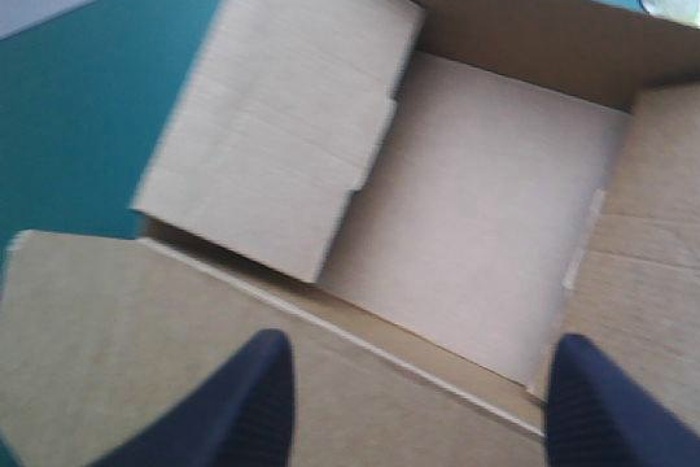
Which way should the end effector shift to line up with the box at 480,188, left or right?
(A) right
(B) left
Answer:
A
How far must the end effector move forward until its tips are level with the box at 480,188?
(A) 44.4 centimeters
(B) 28.6 centimeters
(C) 69.1 centimeters
Answer:
B
